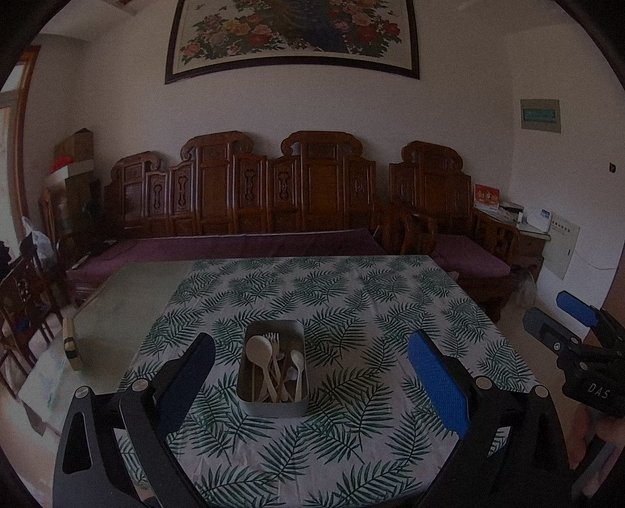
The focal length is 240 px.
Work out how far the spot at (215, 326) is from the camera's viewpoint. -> Approx. 0.561 m.
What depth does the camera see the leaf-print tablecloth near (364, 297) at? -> Approx. 0.685 m.
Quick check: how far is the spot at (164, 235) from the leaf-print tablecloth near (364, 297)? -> Approx. 1.472 m.
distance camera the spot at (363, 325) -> Approx. 0.580 m.
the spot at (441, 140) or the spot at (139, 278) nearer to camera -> The spot at (139, 278).
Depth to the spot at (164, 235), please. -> Approx. 1.474 m.
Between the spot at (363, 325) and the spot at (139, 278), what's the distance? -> Approx. 0.815 m.
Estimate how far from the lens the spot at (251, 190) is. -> Approx. 1.448 m.
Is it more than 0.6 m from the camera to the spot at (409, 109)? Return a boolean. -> True
